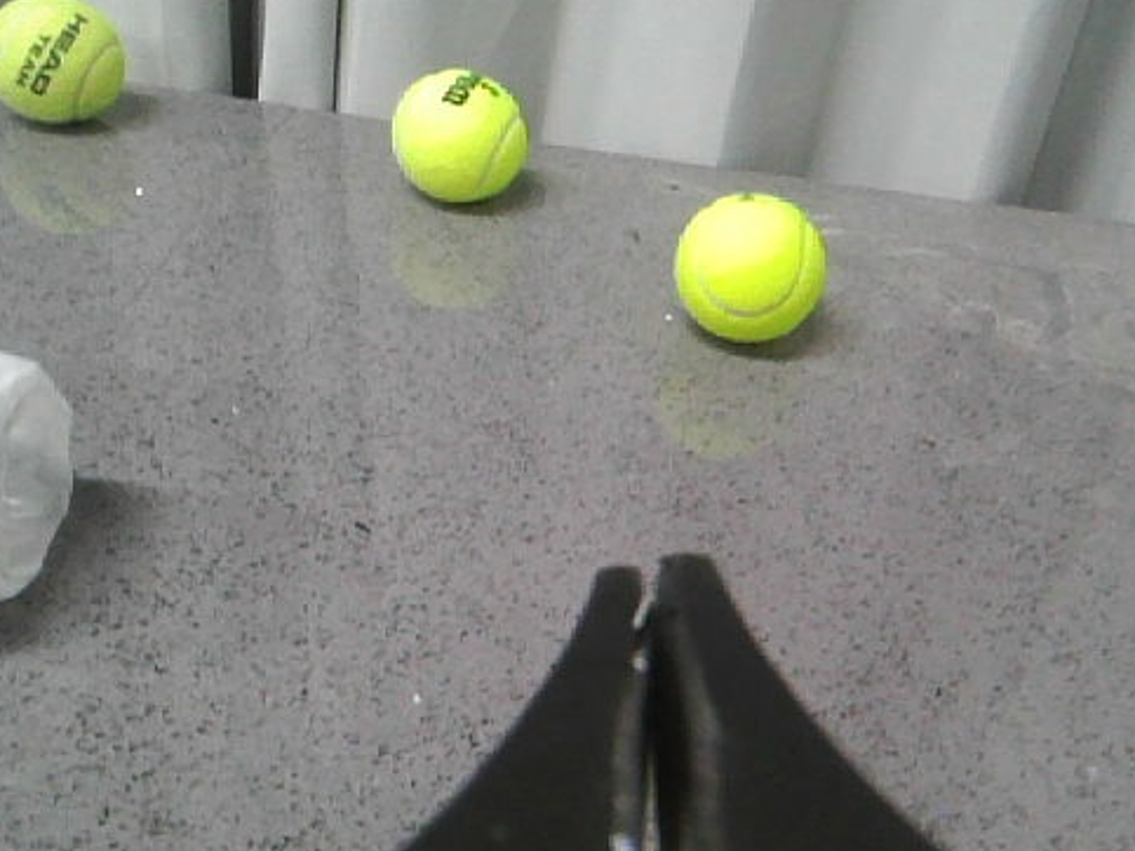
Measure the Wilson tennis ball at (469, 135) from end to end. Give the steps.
True size ≈ 6.7 cm
Endpoints: (393, 135), (527, 135)
Size in pixels = 527 − 393 = 134 px
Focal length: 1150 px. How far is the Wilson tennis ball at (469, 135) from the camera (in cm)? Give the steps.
Distance from the camera = focal length × true size / size in pixels = 1150 × 6.7 / 134 = 57.5 cm
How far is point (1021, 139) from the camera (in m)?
0.70
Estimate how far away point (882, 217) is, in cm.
67.1
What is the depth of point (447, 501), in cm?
39.9
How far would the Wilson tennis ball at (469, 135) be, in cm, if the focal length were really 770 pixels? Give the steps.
Distance from the camera = focal length × true size / size in pixels = 770 × 6.7 / 134 = 38.5 cm
